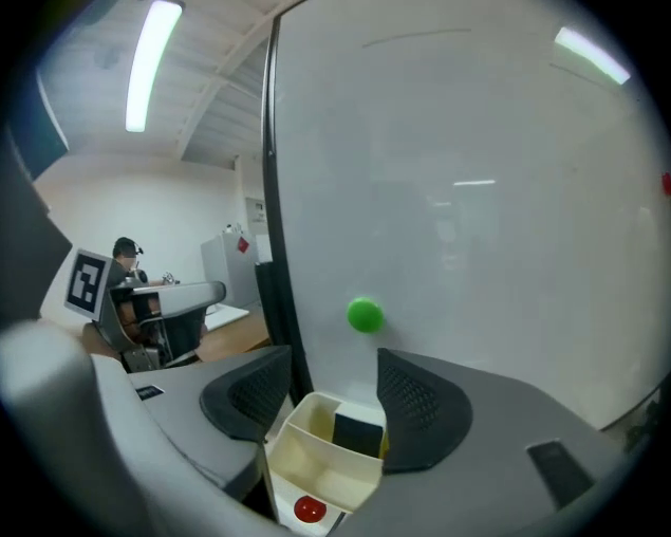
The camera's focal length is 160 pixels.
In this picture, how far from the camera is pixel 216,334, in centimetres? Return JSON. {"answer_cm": 101.8}
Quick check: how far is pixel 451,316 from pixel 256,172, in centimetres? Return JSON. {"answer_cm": 355.3}
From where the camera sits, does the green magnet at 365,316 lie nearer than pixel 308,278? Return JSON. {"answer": true}
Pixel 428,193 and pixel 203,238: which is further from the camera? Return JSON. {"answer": "pixel 203,238"}
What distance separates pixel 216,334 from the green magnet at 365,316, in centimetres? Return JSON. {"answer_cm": 137.3}
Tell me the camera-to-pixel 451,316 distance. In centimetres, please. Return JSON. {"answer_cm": 11.3}
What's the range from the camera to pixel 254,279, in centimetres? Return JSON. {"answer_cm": 222.1}
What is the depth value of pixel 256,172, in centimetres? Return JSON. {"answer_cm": 264.0}
